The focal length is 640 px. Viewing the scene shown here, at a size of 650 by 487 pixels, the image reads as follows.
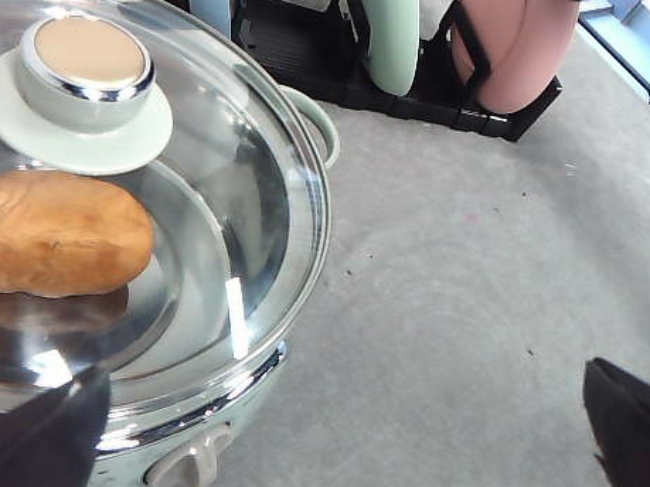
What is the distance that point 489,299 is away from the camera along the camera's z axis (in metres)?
0.536

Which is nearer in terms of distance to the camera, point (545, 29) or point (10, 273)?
point (10, 273)

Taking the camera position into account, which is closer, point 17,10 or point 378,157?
point 17,10

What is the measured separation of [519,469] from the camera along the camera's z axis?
45.0 centimetres

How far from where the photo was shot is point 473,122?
2.166ft

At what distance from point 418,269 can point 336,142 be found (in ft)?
0.569

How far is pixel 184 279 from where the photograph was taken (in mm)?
393

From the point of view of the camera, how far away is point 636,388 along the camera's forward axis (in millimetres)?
109

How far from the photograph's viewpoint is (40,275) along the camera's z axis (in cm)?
31.2

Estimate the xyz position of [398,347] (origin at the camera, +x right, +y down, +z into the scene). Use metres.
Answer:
(0.054, 0.076, 0.469)

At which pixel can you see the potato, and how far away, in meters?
[46, 232], 0.303 meters

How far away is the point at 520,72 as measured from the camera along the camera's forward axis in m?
0.588

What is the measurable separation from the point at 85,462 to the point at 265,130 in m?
0.270

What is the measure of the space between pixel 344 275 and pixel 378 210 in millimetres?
85

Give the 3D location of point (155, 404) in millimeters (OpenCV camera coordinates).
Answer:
(-63, 60, 246)

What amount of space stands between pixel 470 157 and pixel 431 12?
0.801 ft

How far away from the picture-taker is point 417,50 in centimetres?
53.8

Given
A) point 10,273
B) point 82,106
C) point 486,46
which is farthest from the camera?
point 486,46
